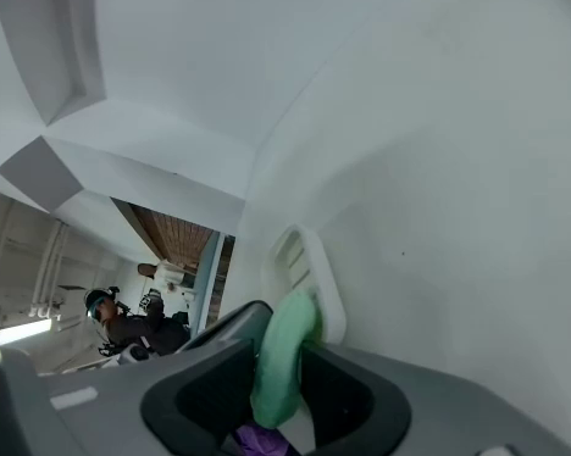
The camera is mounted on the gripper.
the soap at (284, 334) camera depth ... 9.1 cm
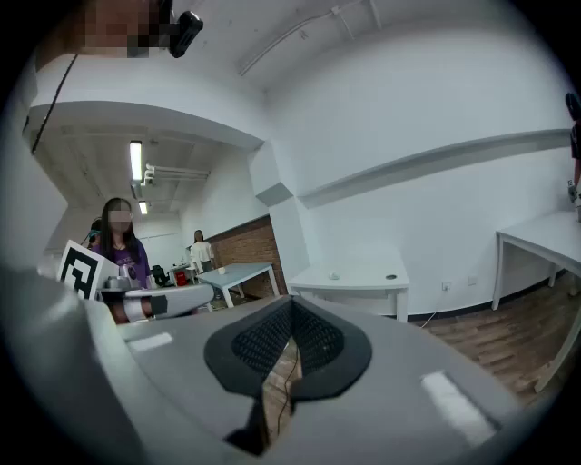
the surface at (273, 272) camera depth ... 197.7 cm
